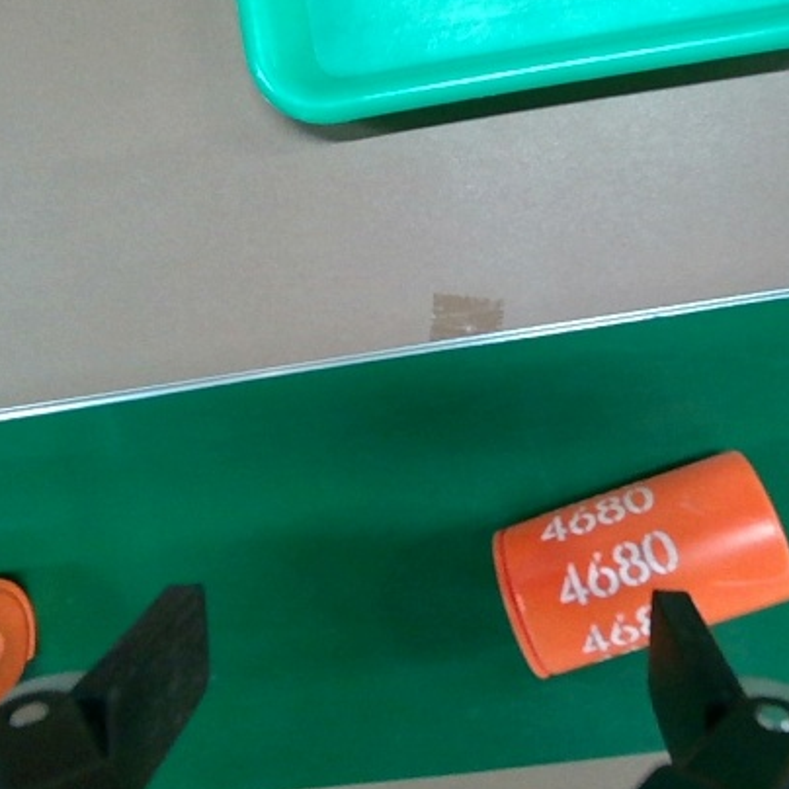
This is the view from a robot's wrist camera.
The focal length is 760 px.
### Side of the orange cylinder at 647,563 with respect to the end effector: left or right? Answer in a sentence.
The answer is right.

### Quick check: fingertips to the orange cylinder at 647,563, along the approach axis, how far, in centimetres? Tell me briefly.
5.5cm more.

